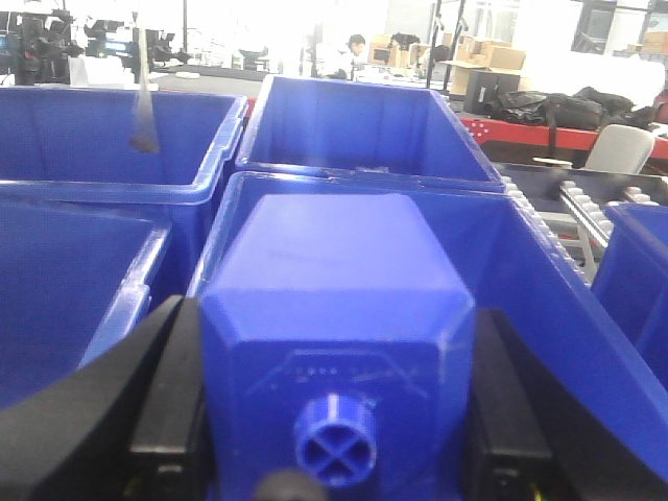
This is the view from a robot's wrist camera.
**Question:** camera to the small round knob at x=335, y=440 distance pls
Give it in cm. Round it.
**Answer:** 7 centimetres.

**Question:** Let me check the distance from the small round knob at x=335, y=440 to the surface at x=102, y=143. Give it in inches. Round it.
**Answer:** 31 inches.

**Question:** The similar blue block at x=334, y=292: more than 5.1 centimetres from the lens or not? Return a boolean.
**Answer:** True

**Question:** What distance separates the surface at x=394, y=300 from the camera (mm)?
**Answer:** 79 millimetres.

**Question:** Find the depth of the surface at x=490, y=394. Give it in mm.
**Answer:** 82 millimetres.

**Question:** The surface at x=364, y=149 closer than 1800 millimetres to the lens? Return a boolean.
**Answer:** True

